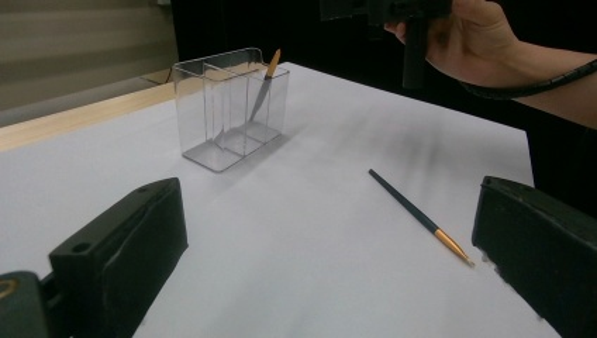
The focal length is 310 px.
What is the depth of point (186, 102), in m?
0.30
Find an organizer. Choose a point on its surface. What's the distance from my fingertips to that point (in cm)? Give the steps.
Where the fingertips would meet: pixel (324, 189), depth: about 11.4 cm
Organizer: pixel (231, 102), depth: about 29.5 cm
Ahead = object depth - fingertip depth = 29.5 - 11.4 = 18.1 cm
Right of the fingertips: about -7.5 cm
Down from the fingertips: about -7.2 cm
Total distance = sqrt(ahead^2 + right^2 + down^2) = sqrt(18.1^2 + (-7.5)^2 + (-7.2)^2) = 20.9 cm
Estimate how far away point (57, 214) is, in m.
0.25
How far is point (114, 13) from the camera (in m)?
1.42
